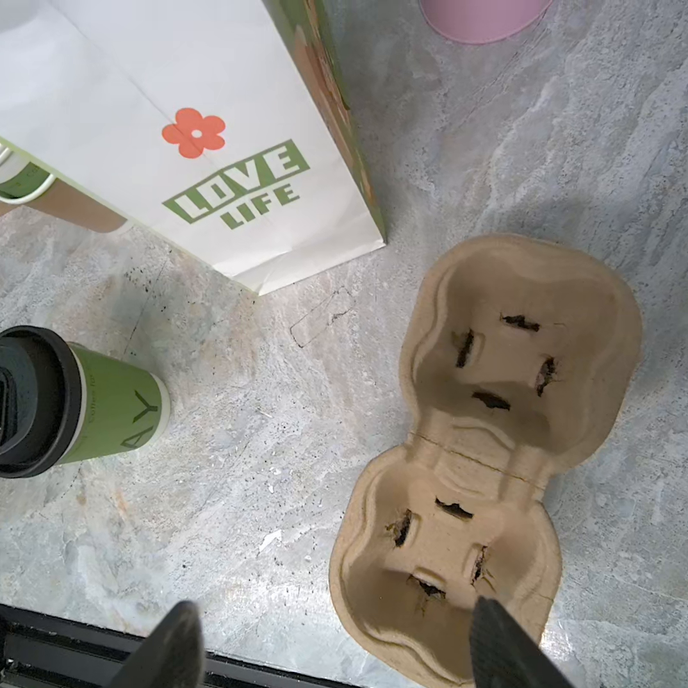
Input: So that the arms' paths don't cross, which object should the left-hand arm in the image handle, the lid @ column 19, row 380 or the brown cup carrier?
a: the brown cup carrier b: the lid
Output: b: the lid
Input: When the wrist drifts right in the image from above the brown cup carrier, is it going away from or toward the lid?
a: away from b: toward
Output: a: away from
